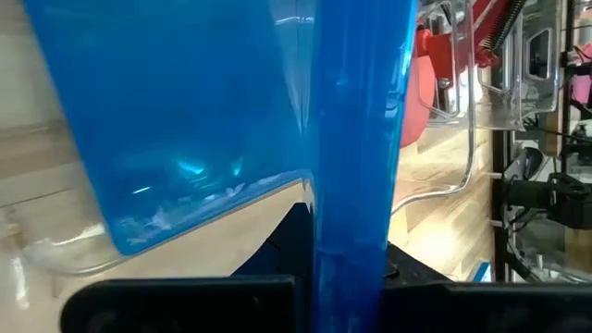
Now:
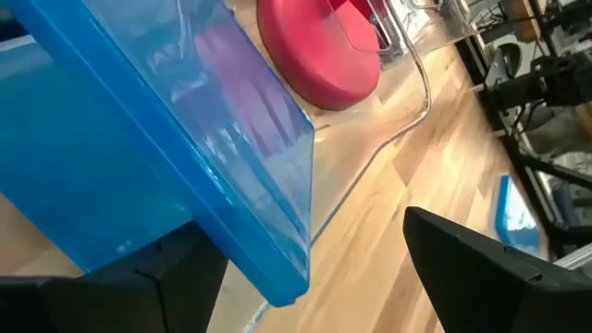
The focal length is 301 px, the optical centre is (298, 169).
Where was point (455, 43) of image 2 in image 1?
[493, 130]
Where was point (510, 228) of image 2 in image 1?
hidden
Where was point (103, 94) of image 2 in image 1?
moved
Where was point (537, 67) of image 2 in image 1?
[554, 180]
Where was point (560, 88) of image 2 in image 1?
[567, 207]
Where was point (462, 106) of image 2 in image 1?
[476, 185]
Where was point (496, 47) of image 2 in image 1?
[523, 147]
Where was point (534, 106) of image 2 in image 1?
[535, 213]
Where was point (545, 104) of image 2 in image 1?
[545, 215]
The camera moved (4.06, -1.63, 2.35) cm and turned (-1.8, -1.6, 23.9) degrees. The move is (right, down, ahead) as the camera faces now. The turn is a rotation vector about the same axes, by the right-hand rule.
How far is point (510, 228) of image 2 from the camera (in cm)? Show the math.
Same point in image 1: hidden, so can't triangulate
Depth by eye ≈ 52.3 cm
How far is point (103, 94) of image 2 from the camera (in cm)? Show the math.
Same point in image 1: it moved, so can't triangulate
Depth by eye ≈ 6.6 cm
